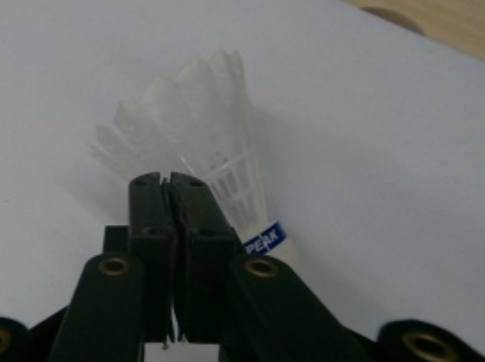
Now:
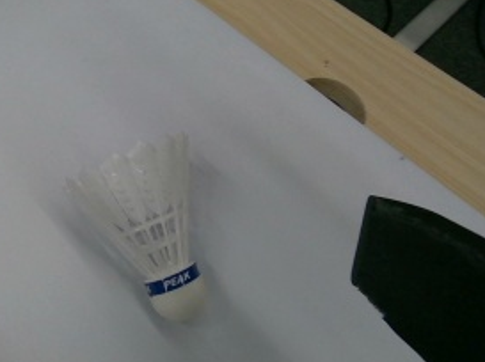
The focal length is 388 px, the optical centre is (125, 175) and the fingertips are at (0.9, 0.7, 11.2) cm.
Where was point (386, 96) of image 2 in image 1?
[445, 15]
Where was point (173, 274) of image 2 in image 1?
[253, 236]
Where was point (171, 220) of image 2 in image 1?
[242, 165]
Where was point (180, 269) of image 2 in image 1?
[261, 230]
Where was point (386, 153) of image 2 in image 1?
[474, 68]
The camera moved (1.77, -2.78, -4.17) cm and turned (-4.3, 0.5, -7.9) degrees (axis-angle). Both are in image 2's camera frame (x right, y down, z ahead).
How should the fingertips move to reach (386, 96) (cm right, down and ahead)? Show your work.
Match in image 1: (445, 15)
Lens distortion: small
Without the rotation = (445, 15) rotated by (4.3, -0.5, 7.9) degrees = (470, 28)
Parallax in x = 470 - 386 = 84 px
Pixels from centre = 470 - 125 = 345 px
Depth = (focal length * move right - pixels from centre * move ahead) / parallax = (388 * 1.77 - 345 * (-4.17)) / 84 = (686.76 - (-1438.65)) / 84 = 2125.41 / 84 = 25.3 cm
Right of the camera ≈ 17.2 cm
Down from the camera ≈ -5.2 cm
From the fingertips = (right, down, depth) - fingertips = (17.2, -5.2, 25.3) - (0.9, 0.7, 11.2) = (16.3, -5.9, 14.1) cm
If I closed now, would that point be between the fingertips? no
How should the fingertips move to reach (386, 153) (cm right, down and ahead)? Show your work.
Match in image 1: (474, 68)
Lens distortion: small
Without the rotation = (474, 68) rotated by (4.3, -0.5, 7.9) degrees = (488, 87)
Parallax in x = 488 - 386 = 102 px
Pixels from centre = 488 - 125 = 363 px
Depth = (focal length * move right - pixels from centre * move ahead) / parallax = (388 * 1.77 - 363 * (-4.17)) / 102 = (686.76 - (-1513.71)) / 102 = 2200.47 / 102 = 21.6 cm
Right of the camera ≈ 14.7 cm
Down from the camera ≈ -1.2 cm
From the fingertips = (right, down, depth) - fingertips = (14.7, -1.2, 21.6) - (0.9, 0.7, 11.2) = (13.8, -1.9, 10.4) cm
If I closed now, would that point be between the fingertips? no
